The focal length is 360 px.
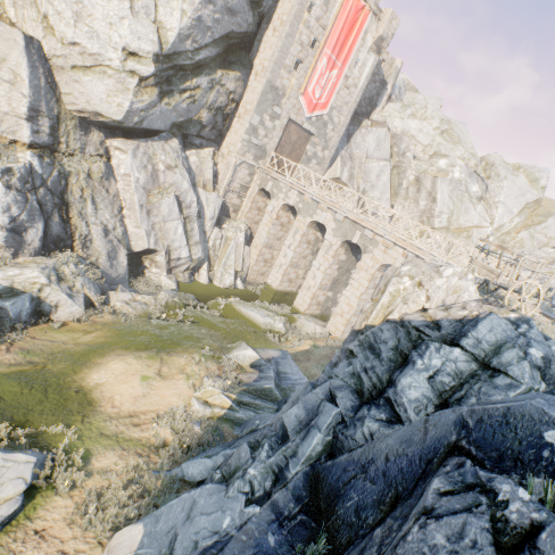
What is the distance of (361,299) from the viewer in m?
20.4

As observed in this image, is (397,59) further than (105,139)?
Yes

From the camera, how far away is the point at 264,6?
23.2 metres

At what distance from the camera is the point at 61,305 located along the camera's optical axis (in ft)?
50.5

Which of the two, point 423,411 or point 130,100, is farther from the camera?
point 130,100

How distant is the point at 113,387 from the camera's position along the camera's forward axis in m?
12.4

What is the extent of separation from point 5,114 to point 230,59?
44.8ft

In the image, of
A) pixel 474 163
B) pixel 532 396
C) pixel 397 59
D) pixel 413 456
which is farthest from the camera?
pixel 474 163

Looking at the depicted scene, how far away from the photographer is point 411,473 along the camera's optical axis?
15.1ft

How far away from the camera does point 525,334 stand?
20.5 ft

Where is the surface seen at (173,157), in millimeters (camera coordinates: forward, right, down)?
(22275, -6130, -7222)

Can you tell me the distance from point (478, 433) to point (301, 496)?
2.84 metres

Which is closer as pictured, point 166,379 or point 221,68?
point 166,379

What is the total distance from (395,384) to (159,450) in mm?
7181

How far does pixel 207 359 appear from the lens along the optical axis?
47.6ft

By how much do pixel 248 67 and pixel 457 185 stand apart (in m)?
22.6

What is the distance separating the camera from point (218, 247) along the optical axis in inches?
1014

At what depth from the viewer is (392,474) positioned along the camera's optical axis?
4846 millimetres

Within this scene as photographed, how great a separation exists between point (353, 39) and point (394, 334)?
26471 millimetres

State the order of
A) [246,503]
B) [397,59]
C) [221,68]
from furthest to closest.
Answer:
[397,59] > [221,68] > [246,503]

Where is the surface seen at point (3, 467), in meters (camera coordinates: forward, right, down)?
(8.87, -6.02, 4.22)

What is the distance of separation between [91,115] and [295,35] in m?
13.8

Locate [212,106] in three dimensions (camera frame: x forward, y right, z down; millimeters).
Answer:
(23886, -4167, -11189)
